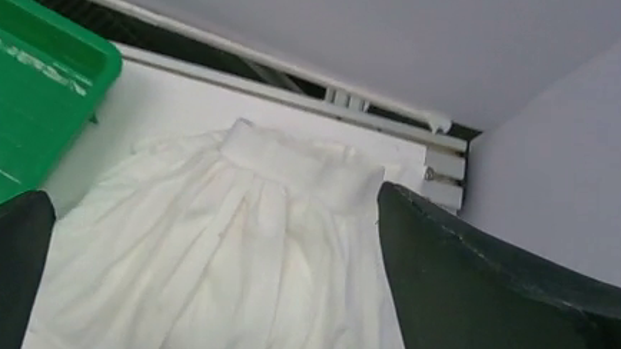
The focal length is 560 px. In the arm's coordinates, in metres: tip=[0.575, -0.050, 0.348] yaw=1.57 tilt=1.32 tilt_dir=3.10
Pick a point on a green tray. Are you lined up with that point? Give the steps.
Green tray: at (9, 79)
Going straight down, the gripper lands at: (175, 310)
Gap right in the image ≈ -0.152 m
Gap up in the image ≈ 0.196 m
Image right, in the arm's axes = (cos(yaw), sin(yaw)) = (cos(1.57), sin(1.57)) = (0.001, 1.000)
Image up, in the arm's axes = (-sin(yaw), cos(yaw)) = (-1.000, 0.001)
Move = gap right · image right + gap up · image up = -0.152 · (0.001, 1.000) + 0.196 · (-1.000, 0.001) = (-0.196, -0.152) m
New position = tip + move = (0.575, -0.050) + (-0.196, -0.152) = (0.379, -0.202) m
Distance to move = √((-0.196)² + (-0.152)²) = 0.248 m
Lined up (within 0.02 m)? 0.248 ≥ 0.02, so no
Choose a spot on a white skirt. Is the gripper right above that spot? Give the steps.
White skirt: at (219, 259)
Going straight down, the gripper lands at: (175, 310)
Gap right in the image ≈ 0.032 m
Gap up in the image ≈ 0.037 m
Image right, in the arm's axes = (cos(yaw), sin(yaw)) = (cos(1.57), sin(1.57)) = (0.001, 1.000)
Image up, in the arm's axes = (-sin(yaw), cos(yaw)) = (-1.000, 0.001)
Move = gap right · image right + gap up · image up = 0.032 · (0.001, 1.000) + 0.037 · (-1.000, 0.001) = (-0.037, 0.032) m
New position = tip + move = (0.575, -0.050) + (-0.037, 0.032) = (0.538, -0.018) m
Distance to move = √((-0.037)² + 0.032²) = 0.049 m
Lined up (within 0.02 m)? 0.049 ≥ 0.02, so no
